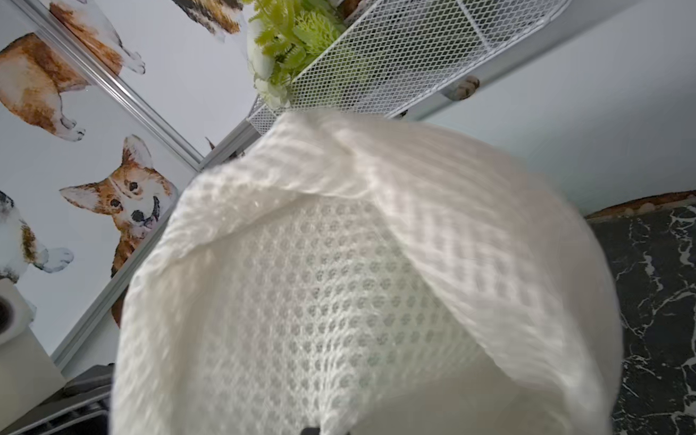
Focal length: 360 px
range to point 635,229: 20.3 inches
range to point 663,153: 19.6 inches
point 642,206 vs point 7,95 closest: point 642,206
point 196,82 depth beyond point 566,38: 10.3 inches
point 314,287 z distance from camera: 3.9 inches
